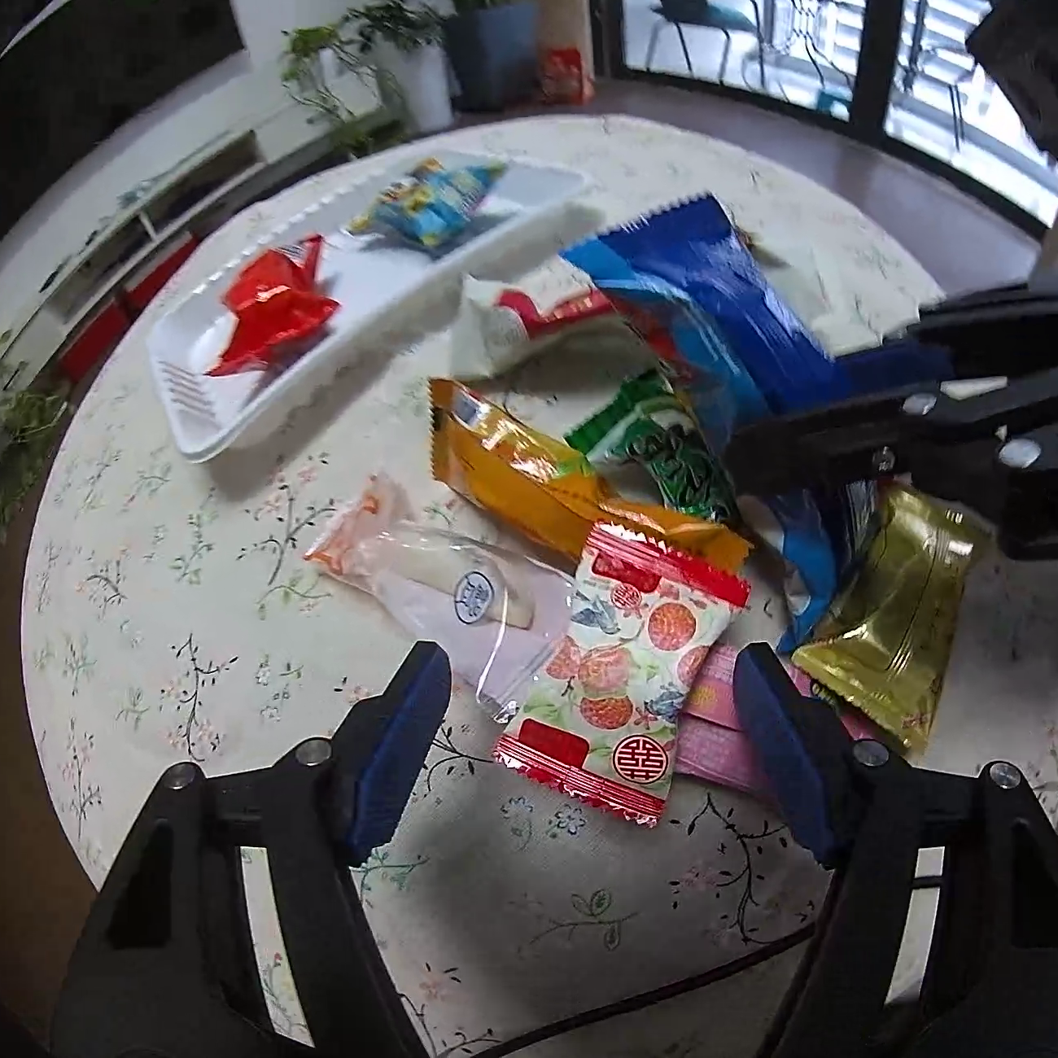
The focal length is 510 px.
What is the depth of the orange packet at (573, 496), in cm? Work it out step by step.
True span ≈ 2.6 cm
Opposite edges: (547, 545), (590, 466)
Span in the image = √((590 - 547)² + (545 - 466)²) = 90 px
Distance = focal length · true span / span in the image = 510 · 2.6 / 90 = 14.7 cm
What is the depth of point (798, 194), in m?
0.286
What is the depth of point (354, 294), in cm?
27.7
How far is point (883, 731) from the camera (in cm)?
11.2
